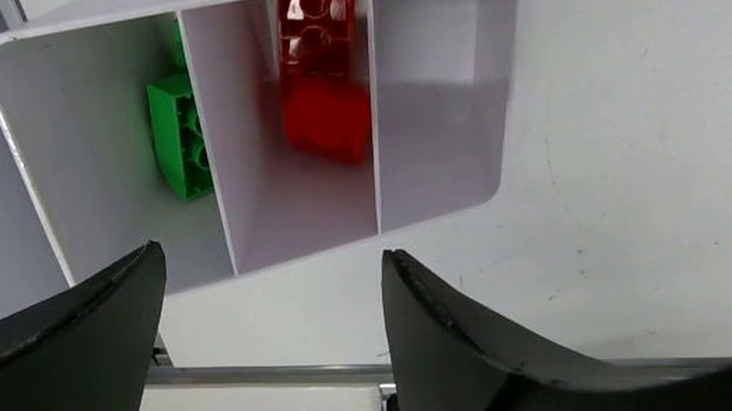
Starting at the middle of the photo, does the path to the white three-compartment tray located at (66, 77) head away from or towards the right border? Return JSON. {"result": "away from"}
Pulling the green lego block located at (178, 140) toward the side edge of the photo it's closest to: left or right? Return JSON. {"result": "left"}
